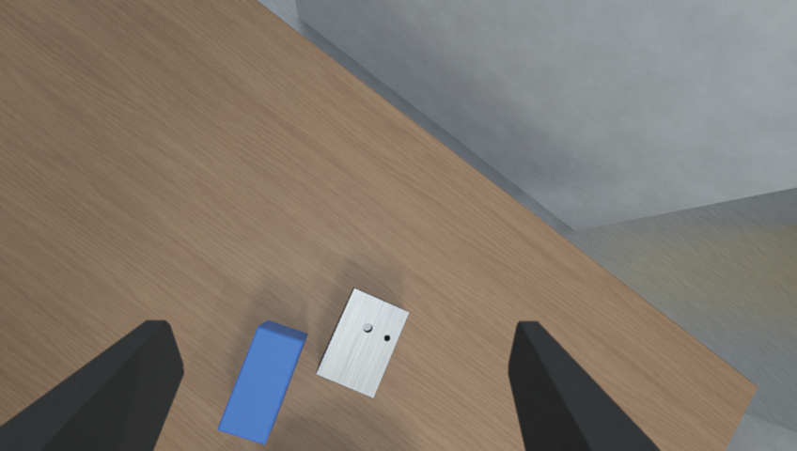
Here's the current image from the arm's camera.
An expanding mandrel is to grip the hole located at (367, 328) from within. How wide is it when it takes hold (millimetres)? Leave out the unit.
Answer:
8
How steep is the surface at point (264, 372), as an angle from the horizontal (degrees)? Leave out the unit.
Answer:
0
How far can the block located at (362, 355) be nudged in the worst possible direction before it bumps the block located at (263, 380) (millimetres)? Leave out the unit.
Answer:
19
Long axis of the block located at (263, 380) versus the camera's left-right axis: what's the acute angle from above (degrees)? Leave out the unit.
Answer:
71
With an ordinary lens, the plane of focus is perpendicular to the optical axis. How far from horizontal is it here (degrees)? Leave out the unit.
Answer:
10
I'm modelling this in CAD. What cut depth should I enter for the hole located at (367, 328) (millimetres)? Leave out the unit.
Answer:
16
